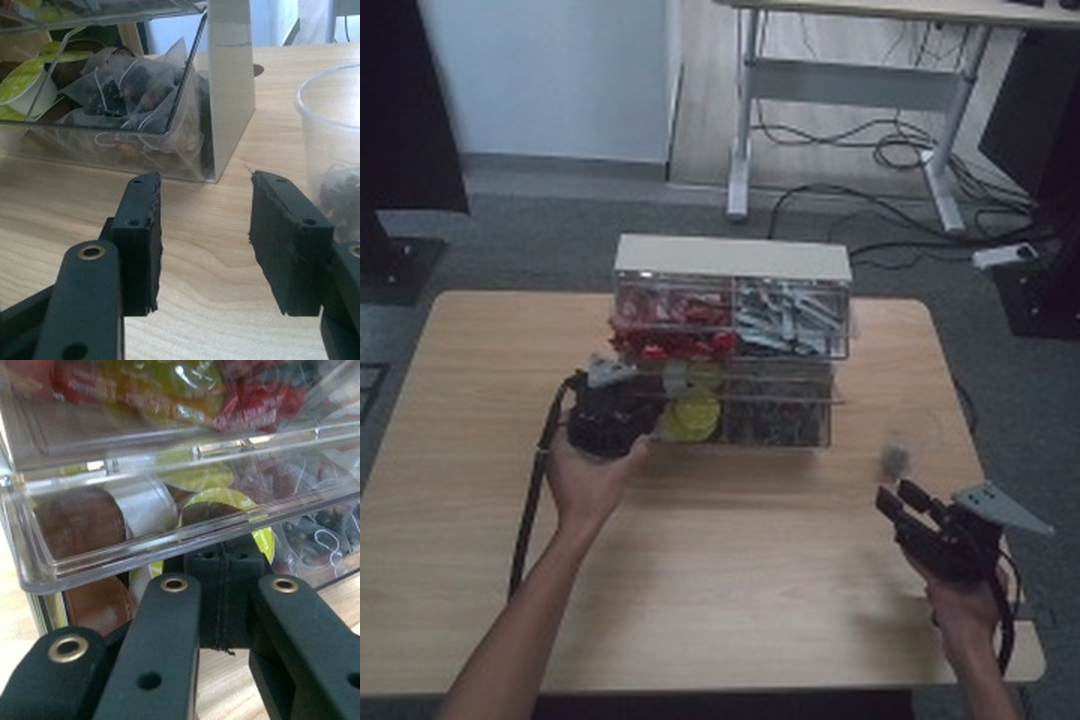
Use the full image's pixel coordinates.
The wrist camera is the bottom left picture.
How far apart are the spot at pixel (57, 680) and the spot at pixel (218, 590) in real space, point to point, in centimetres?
I get 4.8 cm.
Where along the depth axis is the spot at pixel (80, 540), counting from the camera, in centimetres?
Roughly 16.1 cm from the viewpoint.
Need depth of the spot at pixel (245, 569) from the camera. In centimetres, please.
Somewhere near 8.7 cm.
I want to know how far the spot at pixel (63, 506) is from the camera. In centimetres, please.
It's 15.9 cm away.
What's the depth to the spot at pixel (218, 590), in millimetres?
Roughly 89 mm.
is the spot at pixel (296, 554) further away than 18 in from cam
No
